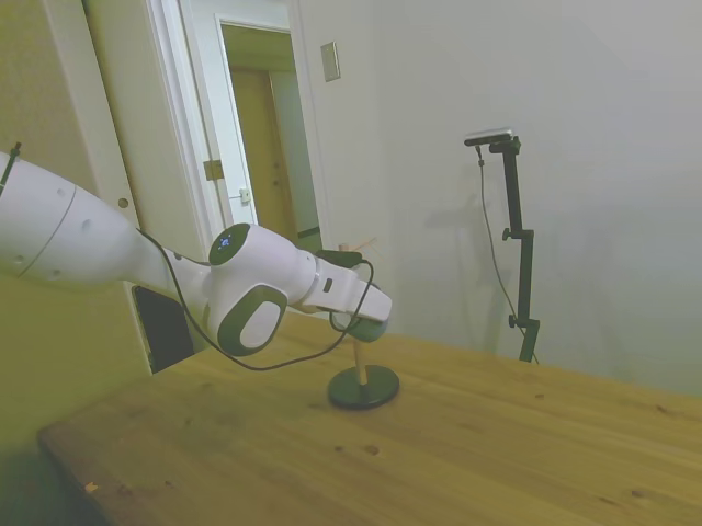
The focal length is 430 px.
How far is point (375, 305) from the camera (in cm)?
63.6
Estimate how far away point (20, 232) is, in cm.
38.6
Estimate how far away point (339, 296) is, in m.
0.608
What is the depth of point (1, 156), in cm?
39.2
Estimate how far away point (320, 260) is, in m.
0.646
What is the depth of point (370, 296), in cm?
63.0
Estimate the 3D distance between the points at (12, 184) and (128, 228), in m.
0.111
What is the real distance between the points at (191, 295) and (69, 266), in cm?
22.1
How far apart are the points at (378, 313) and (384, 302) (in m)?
0.019
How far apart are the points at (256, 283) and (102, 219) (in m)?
0.196
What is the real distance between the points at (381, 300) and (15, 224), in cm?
44.3
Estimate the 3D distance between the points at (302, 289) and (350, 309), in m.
0.075
